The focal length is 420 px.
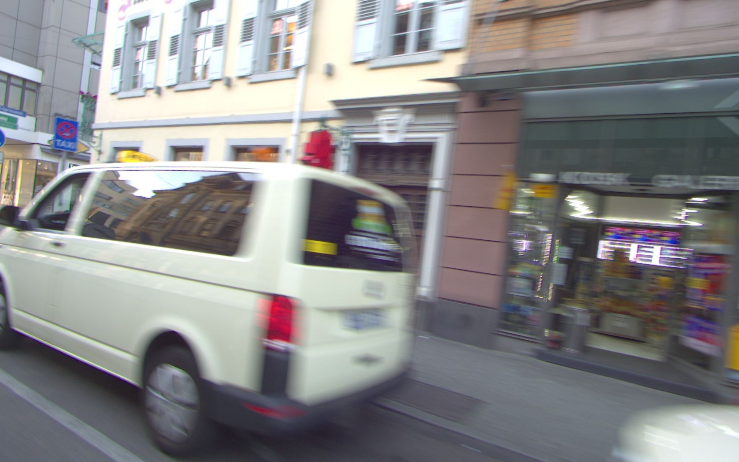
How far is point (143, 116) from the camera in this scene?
1221 cm

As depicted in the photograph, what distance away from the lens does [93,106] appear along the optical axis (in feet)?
48.4

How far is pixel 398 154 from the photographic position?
7.96 metres

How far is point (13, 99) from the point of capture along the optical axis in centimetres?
2366

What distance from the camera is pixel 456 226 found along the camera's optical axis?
671 cm

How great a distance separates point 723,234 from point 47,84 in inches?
1180

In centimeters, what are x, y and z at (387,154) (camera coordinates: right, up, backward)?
(35, 141, -815)

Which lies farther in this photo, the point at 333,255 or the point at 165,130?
the point at 165,130

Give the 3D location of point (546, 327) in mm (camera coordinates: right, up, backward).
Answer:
(2519, -1319, -5896)

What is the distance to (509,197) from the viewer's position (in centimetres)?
613

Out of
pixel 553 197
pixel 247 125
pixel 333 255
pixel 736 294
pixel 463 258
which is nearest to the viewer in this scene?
pixel 333 255

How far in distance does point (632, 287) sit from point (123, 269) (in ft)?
26.8

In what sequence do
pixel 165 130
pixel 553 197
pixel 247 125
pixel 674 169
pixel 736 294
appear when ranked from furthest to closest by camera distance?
1. pixel 165 130
2. pixel 247 125
3. pixel 553 197
4. pixel 674 169
5. pixel 736 294

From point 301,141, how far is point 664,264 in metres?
11.1

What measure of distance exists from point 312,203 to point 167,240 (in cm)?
124

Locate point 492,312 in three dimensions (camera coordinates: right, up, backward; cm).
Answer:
(186, -117, -627)

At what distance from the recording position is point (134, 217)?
3.24 m

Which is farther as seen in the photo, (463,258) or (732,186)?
(463,258)

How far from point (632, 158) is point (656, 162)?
0.28 m

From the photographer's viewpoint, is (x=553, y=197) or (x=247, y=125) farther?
(x=247, y=125)

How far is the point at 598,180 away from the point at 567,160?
56cm

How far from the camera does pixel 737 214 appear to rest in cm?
491

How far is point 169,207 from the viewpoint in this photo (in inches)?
124
